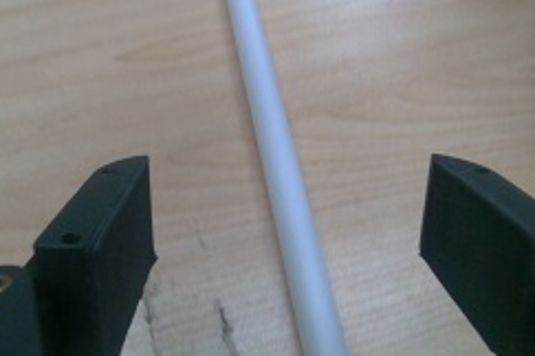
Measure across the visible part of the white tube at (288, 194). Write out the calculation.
Actual span ≈ 1.2 cm
Edges: (271, 199), (305, 190)
Apparent span = √((305 − 271)² + (199 − 190)²) = 35 px
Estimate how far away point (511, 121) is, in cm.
18.7
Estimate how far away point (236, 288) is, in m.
0.149
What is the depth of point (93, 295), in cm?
7.0
